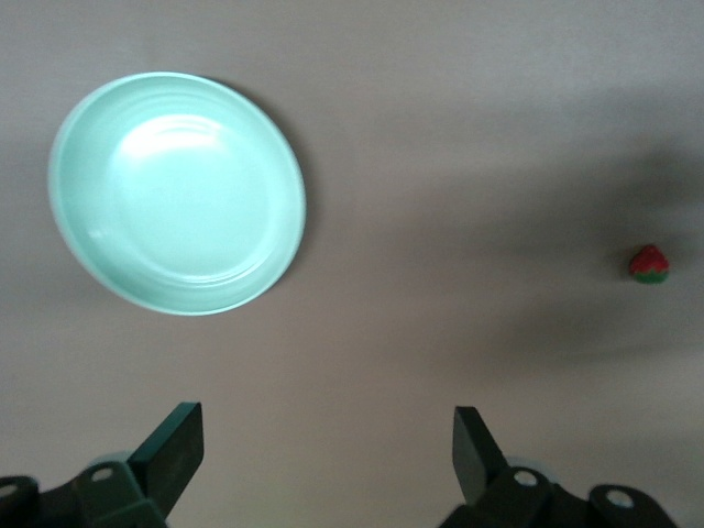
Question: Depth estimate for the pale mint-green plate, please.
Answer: 14.3 inches.

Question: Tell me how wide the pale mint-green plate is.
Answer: I'd say 7.9 inches.

